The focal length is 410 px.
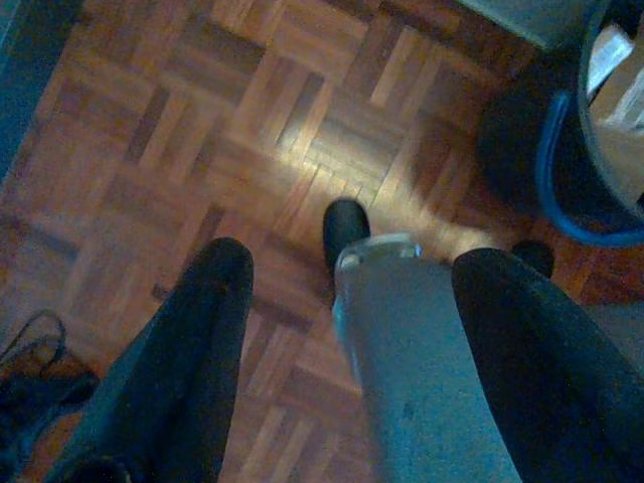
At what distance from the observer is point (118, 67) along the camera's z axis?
589mm

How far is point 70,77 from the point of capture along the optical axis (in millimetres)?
587

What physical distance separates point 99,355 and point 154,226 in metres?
0.217

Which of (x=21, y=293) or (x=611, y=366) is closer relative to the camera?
(x=611, y=366)

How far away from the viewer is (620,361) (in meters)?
0.061

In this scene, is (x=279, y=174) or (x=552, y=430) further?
(x=279, y=174)

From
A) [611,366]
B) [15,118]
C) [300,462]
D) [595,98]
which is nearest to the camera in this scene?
[611,366]

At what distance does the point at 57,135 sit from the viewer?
59.4cm

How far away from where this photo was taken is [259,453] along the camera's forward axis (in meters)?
0.653

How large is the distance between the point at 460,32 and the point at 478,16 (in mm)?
35

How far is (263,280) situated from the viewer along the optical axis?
0.626 meters

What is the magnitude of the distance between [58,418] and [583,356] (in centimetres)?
72.4

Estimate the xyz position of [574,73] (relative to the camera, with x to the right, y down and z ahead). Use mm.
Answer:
(215, -144, 351)

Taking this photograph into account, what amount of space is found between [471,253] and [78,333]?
67.7cm

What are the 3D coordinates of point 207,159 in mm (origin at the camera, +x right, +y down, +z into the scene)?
(-173, -120, 606)

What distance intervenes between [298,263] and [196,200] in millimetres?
178

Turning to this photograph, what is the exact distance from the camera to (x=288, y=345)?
2.089ft

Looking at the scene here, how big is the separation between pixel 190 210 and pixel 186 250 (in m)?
0.059

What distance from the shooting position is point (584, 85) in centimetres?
34.1

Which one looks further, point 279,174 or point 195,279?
point 279,174

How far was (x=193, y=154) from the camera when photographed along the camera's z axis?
60.5cm

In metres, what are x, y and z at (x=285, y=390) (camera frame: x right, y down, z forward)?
(-0.062, 0.236, 0.643)

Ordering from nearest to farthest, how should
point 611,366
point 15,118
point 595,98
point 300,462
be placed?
point 611,366, point 595,98, point 15,118, point 300,462
